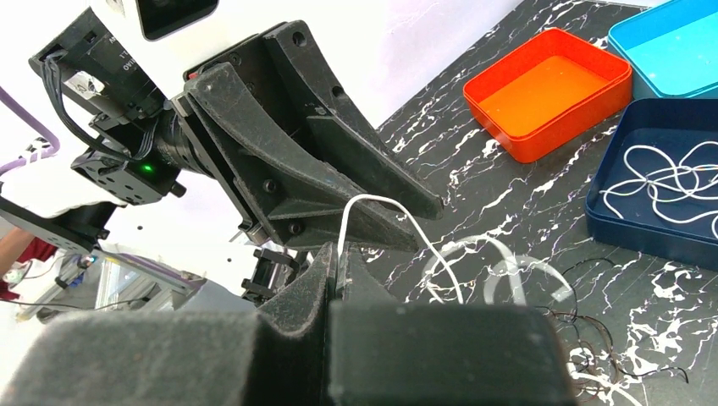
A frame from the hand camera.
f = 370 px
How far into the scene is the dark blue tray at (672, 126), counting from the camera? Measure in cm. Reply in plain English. Roughly 46.9 centimeters.
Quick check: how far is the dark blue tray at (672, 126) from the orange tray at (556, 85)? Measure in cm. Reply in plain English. roughly 18.9 centimeters
